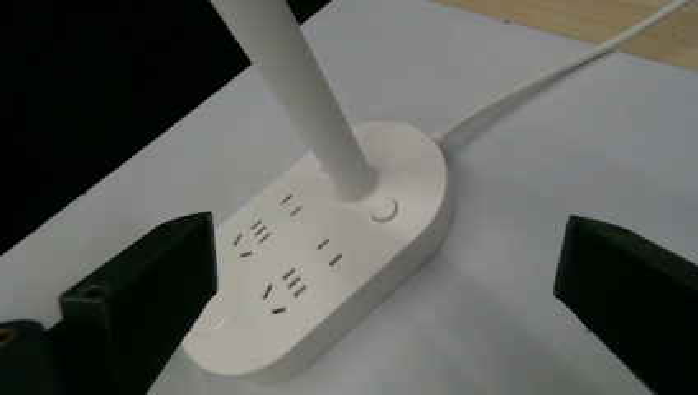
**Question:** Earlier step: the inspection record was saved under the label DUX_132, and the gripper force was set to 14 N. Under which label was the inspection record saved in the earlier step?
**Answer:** The inspection record was saved under the label DUX_132.

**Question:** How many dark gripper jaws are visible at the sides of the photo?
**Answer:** Two dark gripper jaws are visible.

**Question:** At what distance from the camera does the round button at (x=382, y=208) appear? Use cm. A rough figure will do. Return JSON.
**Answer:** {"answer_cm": 19}

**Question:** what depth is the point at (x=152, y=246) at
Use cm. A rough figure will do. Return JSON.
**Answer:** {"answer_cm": 7}

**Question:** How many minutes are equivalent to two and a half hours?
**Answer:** Two and a half hours are equivalent to 150 minutes.

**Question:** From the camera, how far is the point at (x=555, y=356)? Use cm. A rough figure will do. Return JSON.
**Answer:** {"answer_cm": 16}

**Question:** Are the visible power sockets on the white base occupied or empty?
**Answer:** The visible power sockets are empty.

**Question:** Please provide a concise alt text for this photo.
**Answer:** A white device with power sockets and an upright post rests on a pale surface, viewed from between the jaws of a gripper.

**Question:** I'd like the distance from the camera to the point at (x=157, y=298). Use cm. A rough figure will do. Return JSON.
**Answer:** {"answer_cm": 7}

